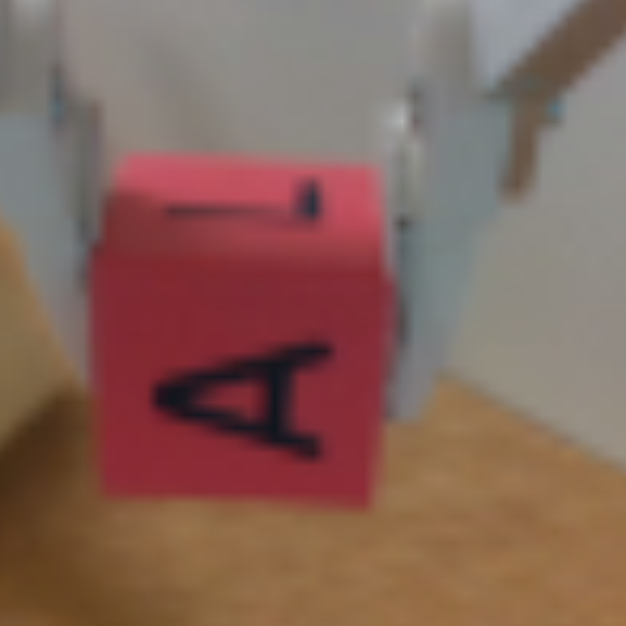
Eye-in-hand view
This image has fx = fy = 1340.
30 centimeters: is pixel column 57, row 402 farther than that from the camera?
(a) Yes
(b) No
a
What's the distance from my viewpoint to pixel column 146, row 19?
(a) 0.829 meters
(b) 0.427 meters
b
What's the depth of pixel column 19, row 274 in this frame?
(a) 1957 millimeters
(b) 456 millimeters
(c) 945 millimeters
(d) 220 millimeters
b
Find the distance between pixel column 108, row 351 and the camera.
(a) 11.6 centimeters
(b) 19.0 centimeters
b
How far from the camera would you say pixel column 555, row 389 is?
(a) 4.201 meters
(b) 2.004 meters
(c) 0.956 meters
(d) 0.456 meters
d
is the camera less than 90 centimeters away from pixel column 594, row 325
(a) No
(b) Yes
b
